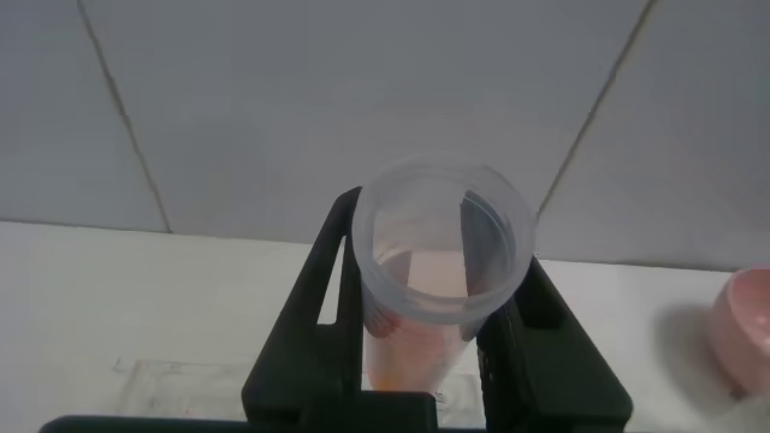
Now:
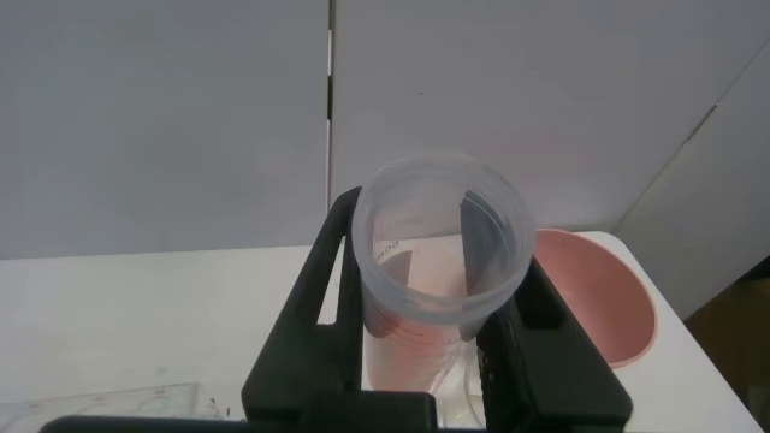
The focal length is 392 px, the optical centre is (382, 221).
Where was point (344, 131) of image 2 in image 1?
[588, 149]
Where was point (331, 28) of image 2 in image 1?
[625, 50]
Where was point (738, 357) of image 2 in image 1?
out of view
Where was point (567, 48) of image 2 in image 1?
out of view
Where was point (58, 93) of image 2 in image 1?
[360, 92]
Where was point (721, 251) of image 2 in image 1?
out of view
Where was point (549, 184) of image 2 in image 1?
[764, 221]
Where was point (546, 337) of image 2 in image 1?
on the gripper
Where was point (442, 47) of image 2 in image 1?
[722, 74]
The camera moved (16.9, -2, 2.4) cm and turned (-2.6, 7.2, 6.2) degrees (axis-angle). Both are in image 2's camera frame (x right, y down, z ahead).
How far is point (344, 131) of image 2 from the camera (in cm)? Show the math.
Same point in image 1: (588, 149)
Lens distortion: small
With the camera's turn undone = (588, 149) rotated by (2.6, -7.2, -6.2) degrees = (521, 116)
Shift in x = 521 - 344 = 177 px
Pixels from centre = 521 - 382 = 139 px
Depth = (focal length * move right - pixels from centre * move ahead) / shift = (392 * 16.9 - 139 * 2.4) / 177 = (6624.8 - 333.6) / 177 = 6291.2 / 177 = 35.5 cm
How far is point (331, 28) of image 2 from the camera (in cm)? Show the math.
Same point in image 1: (625, 50)
Lens distortion: small
With the camera's turn undone = (625, 50) rotated by (2.6, -7.2, -6.2) degrees = (546, 18)
Shift in x = 546 - 331 = 215 px
Pixels from centre = 546 - 382 = 164 px
Depth = (focal length * move right - pixels from centre * move ahead) / shift = (392 * 16.9 - 164 * 2.4) / 215 = (6624.8 - 393.6) / 215 = 6231.2 / 215 = 29.0 cm
